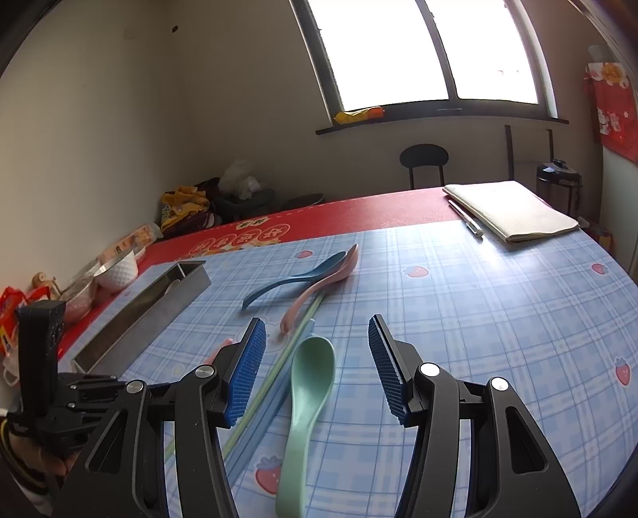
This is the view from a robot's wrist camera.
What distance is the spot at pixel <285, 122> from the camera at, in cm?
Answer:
114.7 cm, roughly.
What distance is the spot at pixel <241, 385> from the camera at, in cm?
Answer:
8.0 cm, roughly.
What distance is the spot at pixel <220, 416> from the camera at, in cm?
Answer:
6.1 cm, roughly.
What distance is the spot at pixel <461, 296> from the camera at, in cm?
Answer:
21.4 cm, roughly.
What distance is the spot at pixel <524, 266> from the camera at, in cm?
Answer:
21.0 cm, roughly.
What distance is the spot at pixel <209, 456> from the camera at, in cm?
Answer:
4.2 cm, roughly.
